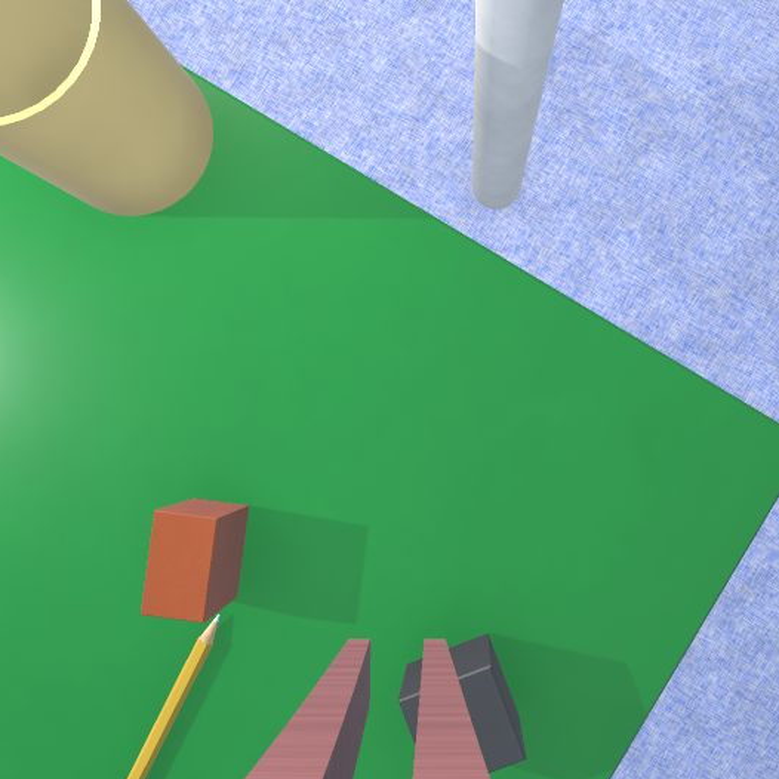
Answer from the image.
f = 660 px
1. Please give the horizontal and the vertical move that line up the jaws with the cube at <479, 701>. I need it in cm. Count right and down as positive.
(2.8, 7.1)
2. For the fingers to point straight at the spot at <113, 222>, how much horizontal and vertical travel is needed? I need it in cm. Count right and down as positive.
(-16.5, -16.0)
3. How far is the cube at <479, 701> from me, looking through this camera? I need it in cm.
29.8
